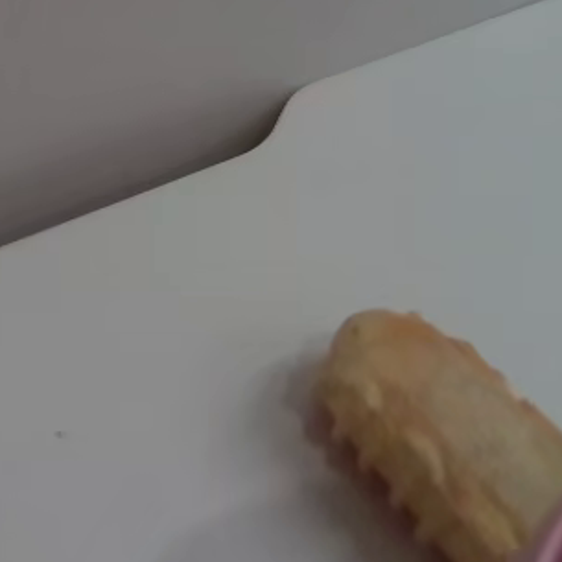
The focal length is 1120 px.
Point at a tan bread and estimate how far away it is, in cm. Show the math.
Pixel: (476, 463)
Edges: (389, 488), (498, 373)
Size in the image = sqrt((498 - 389)**2 + (488 - 373)**2) = 158 px
Actual size ~ 5.2 cm
Depth = focal length * actual size / size in the image = 1120 * 5.2 / 158 = 36.9 cm
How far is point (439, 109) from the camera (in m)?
0.521
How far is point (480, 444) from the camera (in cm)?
34.4
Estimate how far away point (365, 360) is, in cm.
36.7
